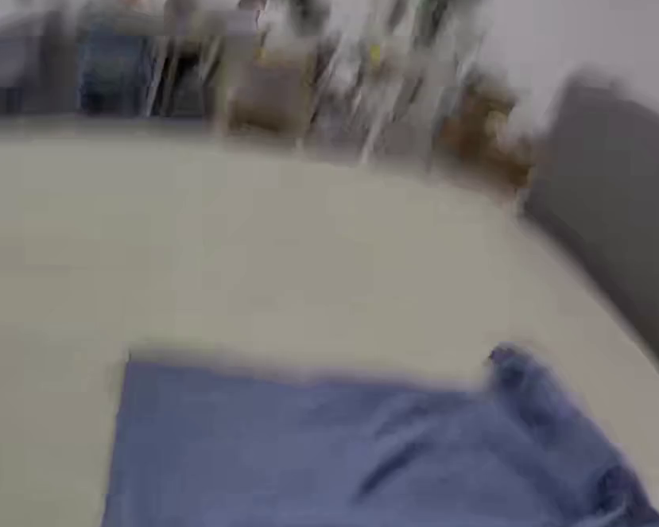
the spot at pixel (103, 63) ↔ the spot at pixel (203, 123) distance (millimetres): 1409
3D distance between the spot at pixel (145, 521) and the spot at pixel (312, 293) (millimetres): 431
estimated depth of the spot at pixel (203, 123) (millimetres): 3895
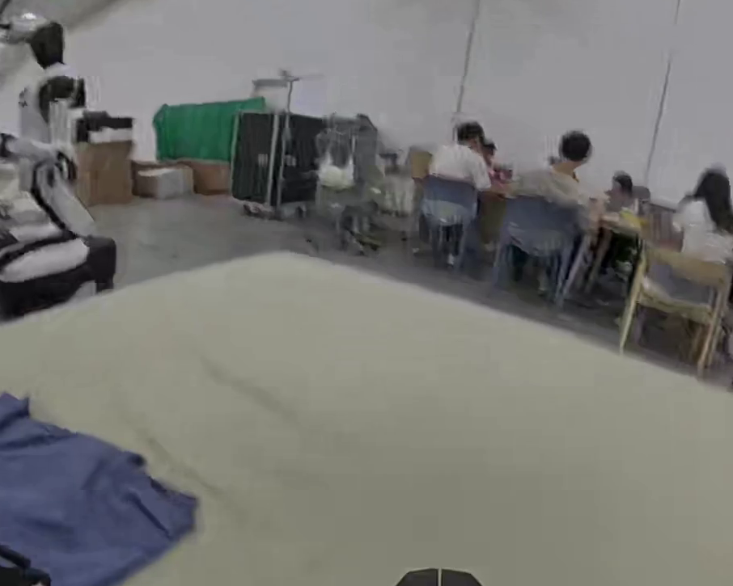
the spot at pixel (701, 79) ↔ the spot at pixel (451, 53) distance (millimetres): 3244
3D distance between the spot at pixel (178, 250) and the spot at pixel (625, 486) (millimetres): 3817
estimated depth of the spot at pixel (451, 53) (millimetres): 5882
